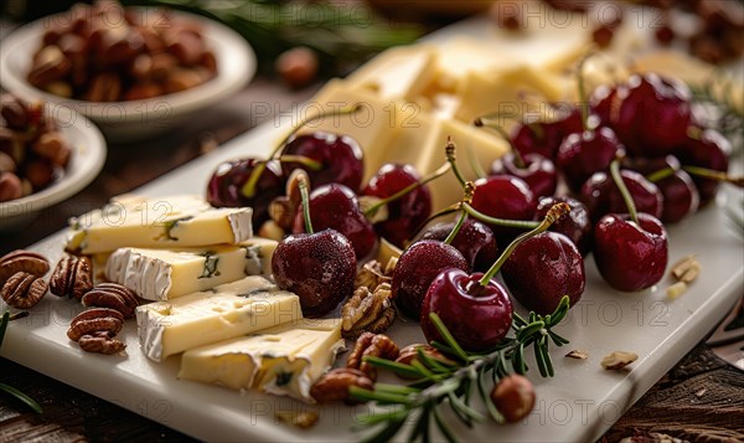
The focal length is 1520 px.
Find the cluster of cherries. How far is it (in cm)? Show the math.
Pixel: (495, 212)
Endpoints: (216, 205), (729, 179)
Size in pixels = sqrt((729 - 216)**2 + (205 - 179)**2) = 514 px
Physical size ~ 16.8 cm
Distance = focal length * physical size / size in pixels = 1520 * 16.8 / 514 = 49.7 cm
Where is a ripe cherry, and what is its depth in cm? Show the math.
Pixel: (475, 300)
Endpoints: (430, 340), (567, 205)
Size in pixels = sqrt((567 - 430)**2 + (340 - 205)**2) = 192 px
Physical size ~ 5.5 cm
Distance = focal length * physical size / size in pixels = 1520 * 5.5 / 192 = 43.5 cm
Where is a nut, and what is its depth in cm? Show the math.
Pixel: (340, 385)
Endpoints: (310, 393), (368, 377)
Size in pixels = sqrt((368 - 310)**2 + (393 - 377)**2) = 60 px
Physical size ~ 1.7 cm
Distance = focal length * physical size / size in pixels = 1520 * 1.7 / 60 = 43.1 cm
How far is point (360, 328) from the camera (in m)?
0.459
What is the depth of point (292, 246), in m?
0.462
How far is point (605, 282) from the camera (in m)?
0.498
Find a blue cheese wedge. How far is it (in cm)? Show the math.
Pixel: (158, 225)
Endpoints: (71, 230), (249, 220)
Size in pixels = sqrt((249 - 71)**2 + (230 - 220)**2) = 178 px
Physical size ~ 5.7 cm
Distance = focal length * physical size / size in pixels = 1520 * 5.7 / 178 = 48.7 cm
